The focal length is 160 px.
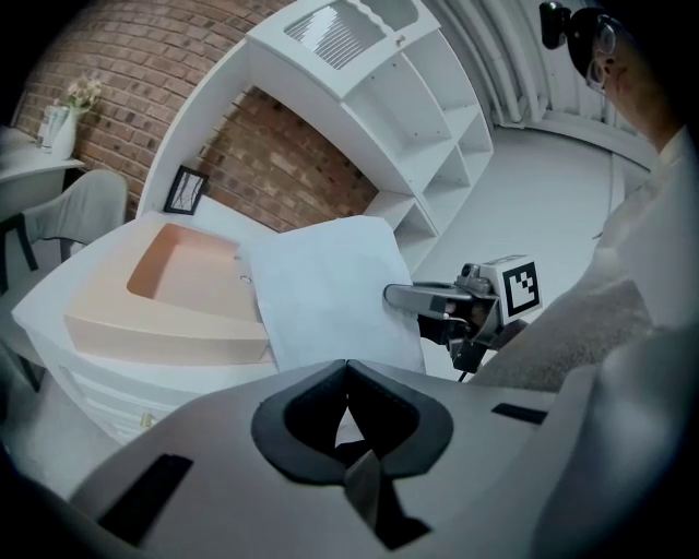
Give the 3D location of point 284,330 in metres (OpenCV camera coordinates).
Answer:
(-0.088, 0.072, 0.222)

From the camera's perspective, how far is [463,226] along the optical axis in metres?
0.970

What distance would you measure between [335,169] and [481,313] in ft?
2.561

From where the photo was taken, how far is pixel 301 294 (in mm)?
229

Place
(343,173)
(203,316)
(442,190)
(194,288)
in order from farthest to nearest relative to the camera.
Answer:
(442,190), (343,173), (194,288), (203,316)

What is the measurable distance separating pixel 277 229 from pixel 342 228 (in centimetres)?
58.8

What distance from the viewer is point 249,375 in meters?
0.200

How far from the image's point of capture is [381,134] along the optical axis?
0.593 m

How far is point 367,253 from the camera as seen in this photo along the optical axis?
0.754 ft

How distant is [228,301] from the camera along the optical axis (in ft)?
0.949

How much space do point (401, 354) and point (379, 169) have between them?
0.623 meters

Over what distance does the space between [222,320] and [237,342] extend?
34 millimetres

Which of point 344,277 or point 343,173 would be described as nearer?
point 344,277

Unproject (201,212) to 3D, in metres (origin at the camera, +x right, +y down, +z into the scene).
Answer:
(-0.530, -0.248, 0.464)

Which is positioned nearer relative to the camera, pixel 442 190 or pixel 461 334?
pixel 461 334

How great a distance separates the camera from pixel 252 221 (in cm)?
57.7

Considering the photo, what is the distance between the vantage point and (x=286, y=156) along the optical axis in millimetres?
564

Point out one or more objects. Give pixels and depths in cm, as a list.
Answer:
- sheet (327, 289): 22.7 cm
